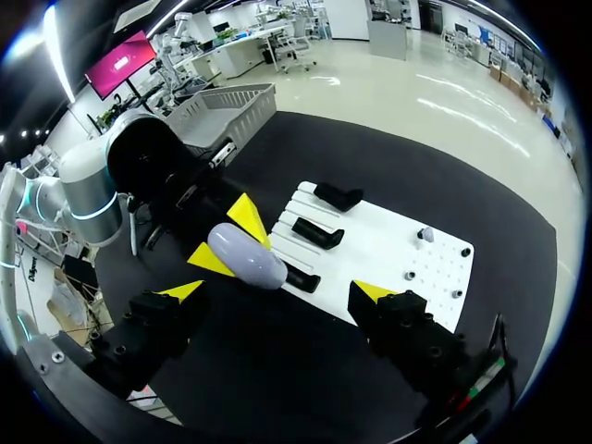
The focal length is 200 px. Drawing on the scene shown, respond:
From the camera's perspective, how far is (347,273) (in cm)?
22.3

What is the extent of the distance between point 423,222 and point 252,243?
245 mm

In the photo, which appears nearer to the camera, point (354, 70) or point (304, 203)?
point (304, 203)

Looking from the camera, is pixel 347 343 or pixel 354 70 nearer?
pixel 347 343

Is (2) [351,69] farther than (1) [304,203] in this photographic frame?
Yes

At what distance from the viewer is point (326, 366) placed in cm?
17.6

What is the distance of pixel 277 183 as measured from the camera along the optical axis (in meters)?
0.327

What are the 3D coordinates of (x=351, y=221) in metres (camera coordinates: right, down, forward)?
(0.091, 0.007, 0.254)

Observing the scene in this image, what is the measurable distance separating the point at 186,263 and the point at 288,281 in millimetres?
184

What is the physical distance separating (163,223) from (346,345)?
235mm

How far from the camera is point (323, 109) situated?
1690 mm

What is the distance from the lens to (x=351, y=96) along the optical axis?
1.722 meters

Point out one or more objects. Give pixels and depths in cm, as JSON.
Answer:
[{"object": "case", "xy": [249, 256], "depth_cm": 10.3}]

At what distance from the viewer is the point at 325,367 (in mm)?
176

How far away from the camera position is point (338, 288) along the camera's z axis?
21.8 centimetres

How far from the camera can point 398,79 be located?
1.786m

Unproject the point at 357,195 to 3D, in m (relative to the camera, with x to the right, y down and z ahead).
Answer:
(0.090, -0.025, 0.232)

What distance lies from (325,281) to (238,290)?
11.9cm
